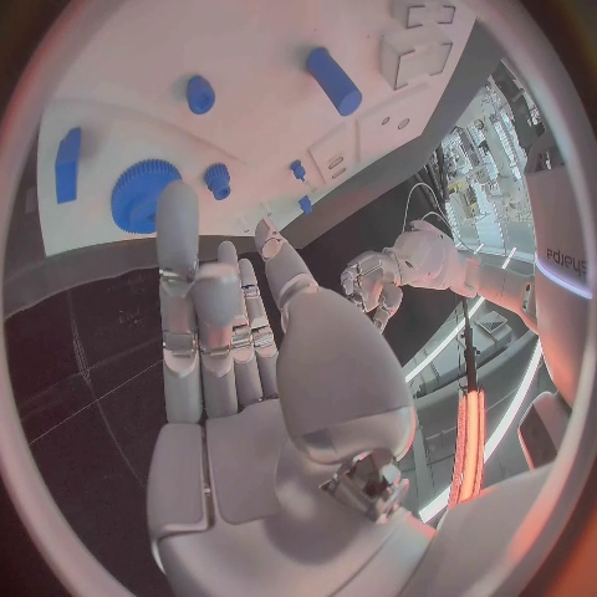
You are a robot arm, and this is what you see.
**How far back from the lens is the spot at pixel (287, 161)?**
~17 cm

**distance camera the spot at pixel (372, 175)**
~35 cm

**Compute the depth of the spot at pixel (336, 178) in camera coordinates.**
~26 cm

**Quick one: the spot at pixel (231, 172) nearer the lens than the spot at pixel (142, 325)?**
yep

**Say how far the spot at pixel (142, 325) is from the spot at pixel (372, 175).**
~85 cm

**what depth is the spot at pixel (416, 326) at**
~117 cm

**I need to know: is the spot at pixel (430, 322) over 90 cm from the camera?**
yep

